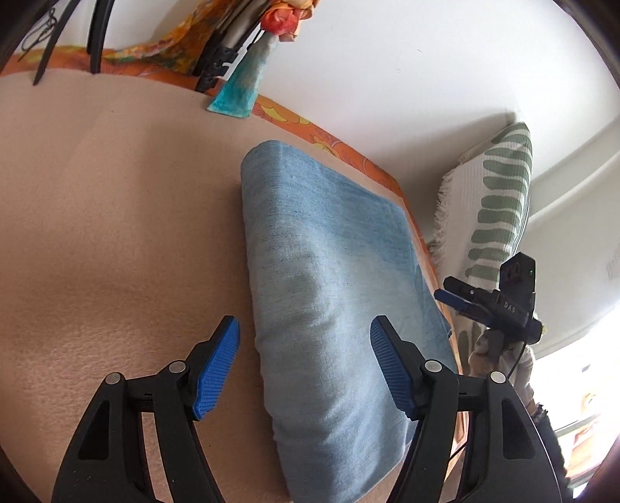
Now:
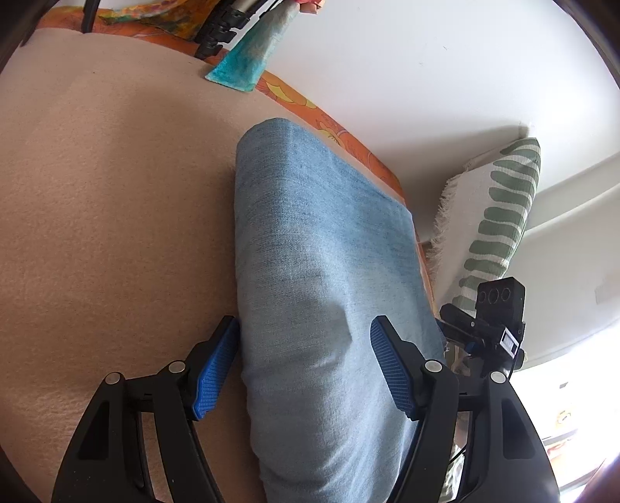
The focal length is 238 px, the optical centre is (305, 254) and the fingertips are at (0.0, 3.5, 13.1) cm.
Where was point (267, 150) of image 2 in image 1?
[264, 166]
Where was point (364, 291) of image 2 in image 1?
[356, 274]
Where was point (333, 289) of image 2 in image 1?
[325, 269]
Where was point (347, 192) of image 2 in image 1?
[335, 194]
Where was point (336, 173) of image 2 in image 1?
[324, 179]
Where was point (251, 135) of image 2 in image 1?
[251, 156]
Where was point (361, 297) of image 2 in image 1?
[353, 278]
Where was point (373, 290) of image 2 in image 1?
[366, 273]
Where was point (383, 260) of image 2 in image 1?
[375, 249]
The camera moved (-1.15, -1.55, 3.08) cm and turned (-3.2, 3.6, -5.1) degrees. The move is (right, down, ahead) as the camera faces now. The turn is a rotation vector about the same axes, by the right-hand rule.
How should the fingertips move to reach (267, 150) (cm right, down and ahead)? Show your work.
In image 1: (264, 166)
Lens distortion: small
Without the rotation = (264, 166) rotated by (3.2, -3.6, 5.1) degrees = (256, 145)
Disparity in x = 256 - 267 = -11 px
Pixels from centre = 256 - 305 = -49 px
Depth = (focal length × move right - pixels from centre × move ahead) / disparity = (238 × (-1.15) - (-49) × 3.08) / (-11) = (-273.7 - (-150.92)) / (-11) = -122.78 / (-11) = 11.2 cm
Right of the camera ≈ -1.9 cm
Down from the camera ≈ -5.3 cm
Offset = (right, down, depth) - fingertips = (-1.9, -5.3, 11.2) - (0.0, 3.5, 13.1) = (-1.9, -8.8, -1.9) cm
Between the fingers? no
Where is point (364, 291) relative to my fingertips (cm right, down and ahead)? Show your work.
In image 1: (356, 274)
Lens distortion: small
Without the rotation = (356, 274) rotated by (3.2, -3.6, 5.1) degrees = (339, 264)
Disparity in y = 264 - 291 = -27 px
Pixels from centre = 264 - 254 = 10 px
Depth = (focal length × move down - pixels from centre × move ahead) / disparity = (238 × (-1.55) - 10 × 3.08) / (-27) = (-368.9 - 30.8) / (-27) = -399.7 / (-27) = 14.8 cm
Right of the camera = (x - centre x) × depth / focal length = (364 - 305) × 14.8 / 238 = 3.7 cm
Down from the camera = (y - centre y) × depth / focal length = (291 - 254) × 14.8 / 238 = 2.3 cm
Offset = (right, down, depth) - fingertips = (3.7, 2.3, 14.8) - (0.0, 3.5, 13.1) = (3.7, -1.2, 1.7) cm
Between the fingers? no
